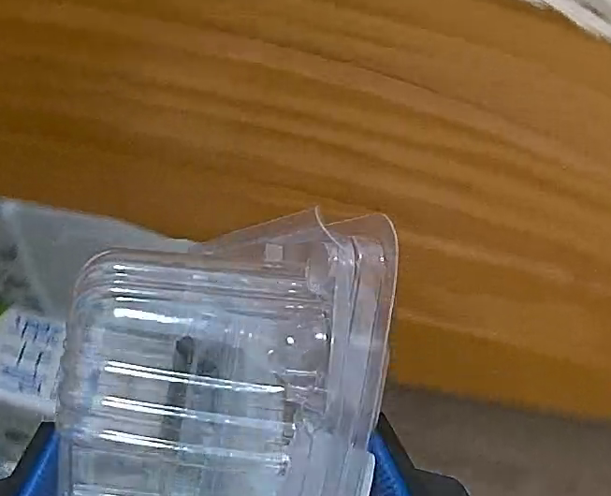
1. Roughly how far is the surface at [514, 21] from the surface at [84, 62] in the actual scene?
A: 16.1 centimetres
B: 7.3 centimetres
A
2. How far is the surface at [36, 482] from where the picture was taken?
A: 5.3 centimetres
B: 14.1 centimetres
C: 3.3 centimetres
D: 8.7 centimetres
D
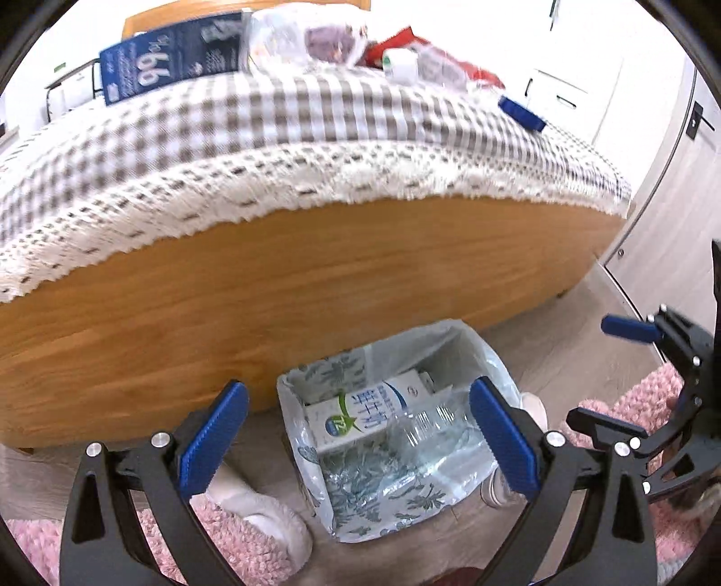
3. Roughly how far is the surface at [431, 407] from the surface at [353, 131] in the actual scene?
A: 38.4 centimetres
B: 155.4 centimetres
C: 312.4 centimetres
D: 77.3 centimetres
A
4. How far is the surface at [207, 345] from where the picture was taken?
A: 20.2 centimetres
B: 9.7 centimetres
A
